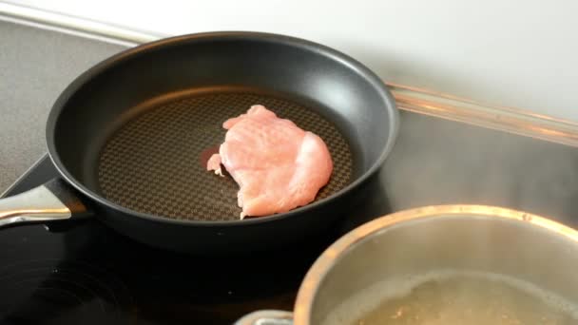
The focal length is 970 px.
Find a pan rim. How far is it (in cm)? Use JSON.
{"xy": [200, 37], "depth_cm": 83.2}
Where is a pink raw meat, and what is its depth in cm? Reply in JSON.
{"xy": [272, 162], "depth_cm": 76.5}
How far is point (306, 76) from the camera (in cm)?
83.1
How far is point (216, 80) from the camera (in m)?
0.849
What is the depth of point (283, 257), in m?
0.704
